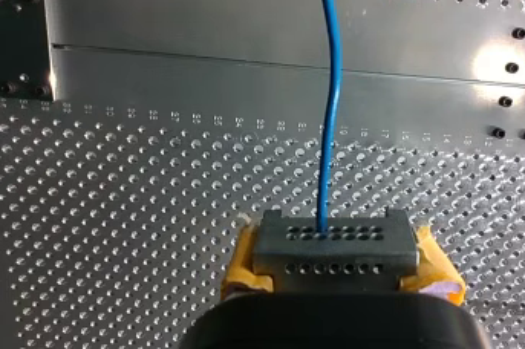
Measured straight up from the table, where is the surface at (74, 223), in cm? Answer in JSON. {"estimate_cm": 0}
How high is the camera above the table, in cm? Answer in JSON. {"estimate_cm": 43}
